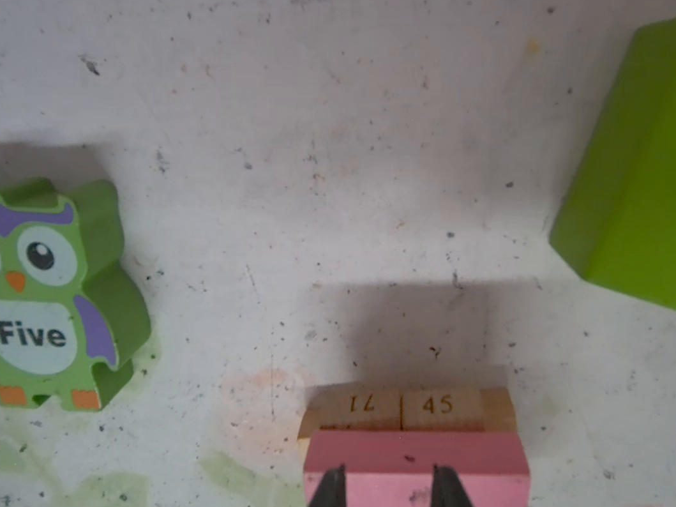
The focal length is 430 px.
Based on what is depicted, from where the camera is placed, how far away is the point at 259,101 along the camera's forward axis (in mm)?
130

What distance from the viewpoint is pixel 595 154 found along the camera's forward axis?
112mm

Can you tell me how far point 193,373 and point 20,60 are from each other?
10.6 centimetres

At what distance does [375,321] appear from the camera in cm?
14.8

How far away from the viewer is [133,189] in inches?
5.74

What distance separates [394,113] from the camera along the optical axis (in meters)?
0.125

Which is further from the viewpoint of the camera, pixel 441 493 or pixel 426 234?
pixel 426 234

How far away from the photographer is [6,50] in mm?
137

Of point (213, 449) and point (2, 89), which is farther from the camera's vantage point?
point (213, 449)

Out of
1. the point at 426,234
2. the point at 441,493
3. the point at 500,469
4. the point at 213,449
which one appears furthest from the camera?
the point at 213,449

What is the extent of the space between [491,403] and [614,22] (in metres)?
0.114

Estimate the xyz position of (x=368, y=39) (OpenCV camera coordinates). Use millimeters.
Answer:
(9, -56, 119)

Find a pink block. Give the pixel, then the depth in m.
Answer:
(413, 456), 0.119 m

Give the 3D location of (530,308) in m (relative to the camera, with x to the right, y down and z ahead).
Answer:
(0.065, 0.018, 0.138)

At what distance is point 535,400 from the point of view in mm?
149

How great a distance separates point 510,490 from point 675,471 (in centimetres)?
9.4

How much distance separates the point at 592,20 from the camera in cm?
10.8

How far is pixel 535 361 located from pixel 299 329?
0.274ft
